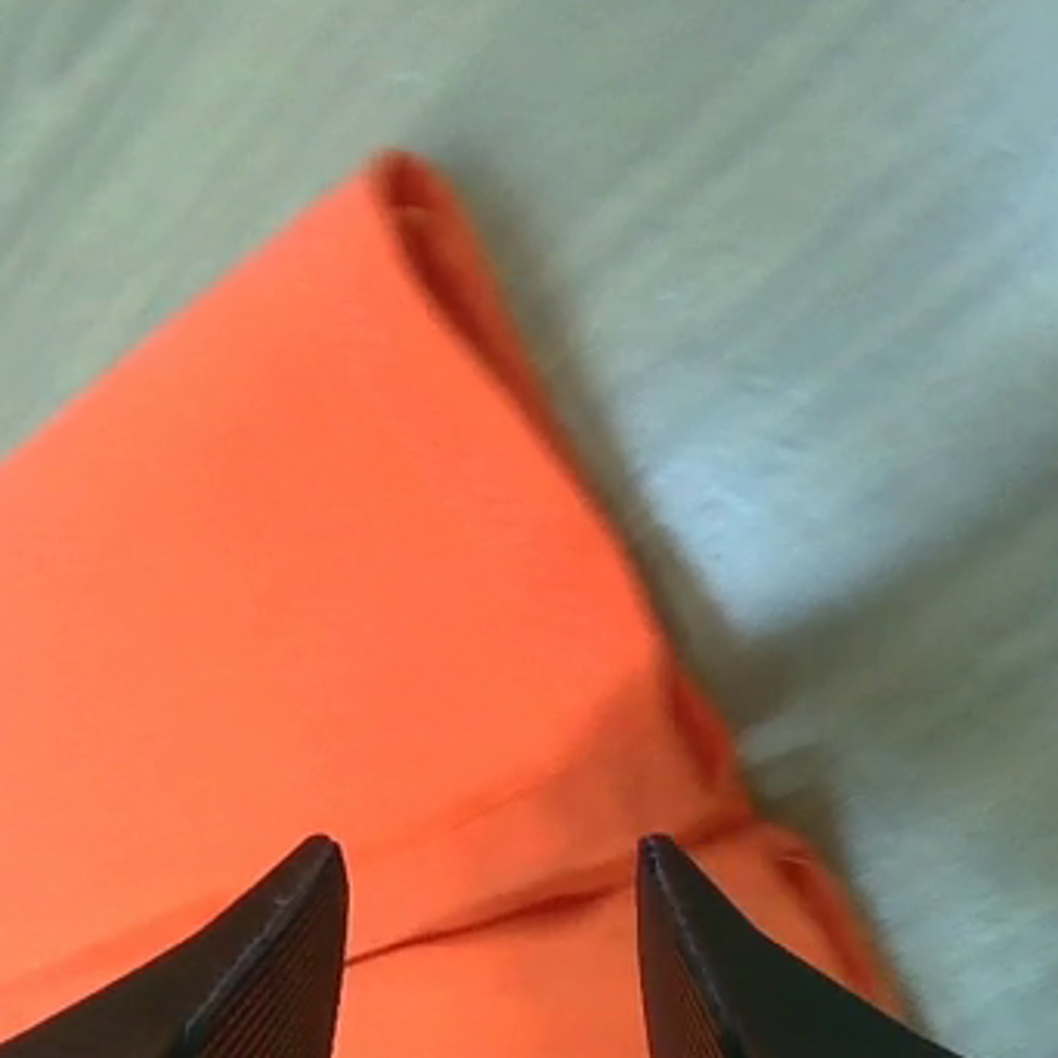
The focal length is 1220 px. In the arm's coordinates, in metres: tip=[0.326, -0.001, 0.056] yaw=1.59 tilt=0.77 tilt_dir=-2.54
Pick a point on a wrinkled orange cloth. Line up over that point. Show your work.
Wrinkled orange cloth: pixel (295, 586)
Going straight down, the gripper lands at: (600, 786)
Offset right in the image ≈ -0.052 m
Offset up in the image ≈ 0.026 m
Image right, in the arm's axes = (cos(yaw), sin(yaw)) = (cos(1.59), sin(1.59)) = (-0.019, 1.000)
Image up, in the arm's axes = (-sin(yaw), cos(yaw)) = (-1.000, -0.019)
Move = offset right * image right + offset up * image up = -0.052 * (-0.019, 1.000) + 0.026 * (-1.000, -0.019) = (-0.025, -0.052) m
Target = tip + move = (0.326, -0.001) + (-0.025, -0.052) = (0.301, -0.053) m
Distance to move = sqrt((-0.025)^2 + (-0.052)^2) = 0.058 m
Lined up before the move (within 0.02 m)? 0.058 >= 0.02, so no
